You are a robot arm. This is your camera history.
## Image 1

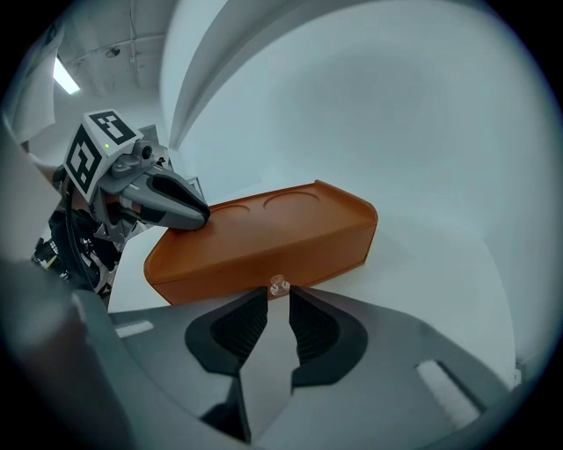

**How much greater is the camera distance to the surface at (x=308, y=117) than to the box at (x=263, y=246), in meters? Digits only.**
0.214

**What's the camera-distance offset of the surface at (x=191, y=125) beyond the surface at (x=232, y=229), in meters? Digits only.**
0.875

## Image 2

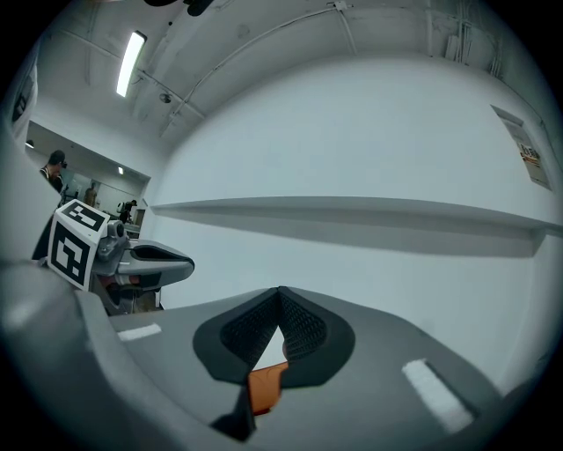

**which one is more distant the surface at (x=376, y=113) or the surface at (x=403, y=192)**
surface at (x=376, y=113)

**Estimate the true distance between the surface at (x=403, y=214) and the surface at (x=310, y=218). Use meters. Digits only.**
0.408

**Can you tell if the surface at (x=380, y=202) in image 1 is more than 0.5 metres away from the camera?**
No.

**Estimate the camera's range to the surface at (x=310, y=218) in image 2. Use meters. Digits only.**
0.626

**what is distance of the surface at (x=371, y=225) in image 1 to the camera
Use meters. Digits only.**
0.130

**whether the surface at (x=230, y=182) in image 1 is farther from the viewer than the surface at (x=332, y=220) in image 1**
Yes.

